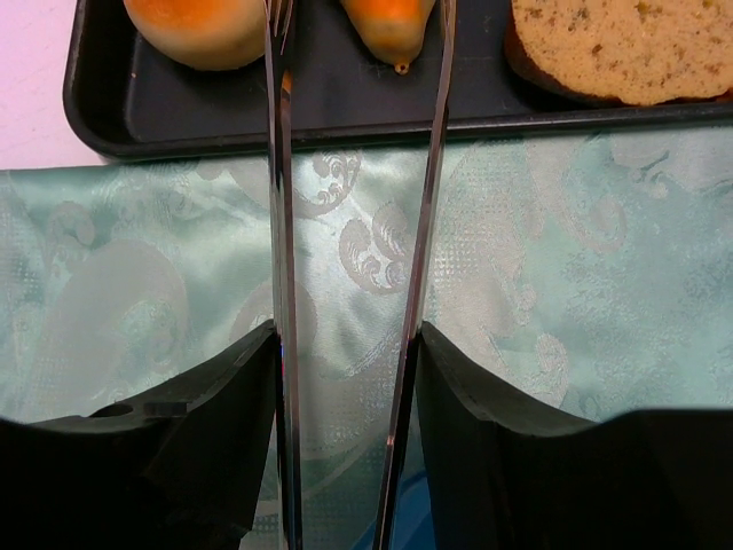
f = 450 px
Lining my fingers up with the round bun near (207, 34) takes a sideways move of 6 centimeters to the left.
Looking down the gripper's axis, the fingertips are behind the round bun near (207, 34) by 12 centimeters.
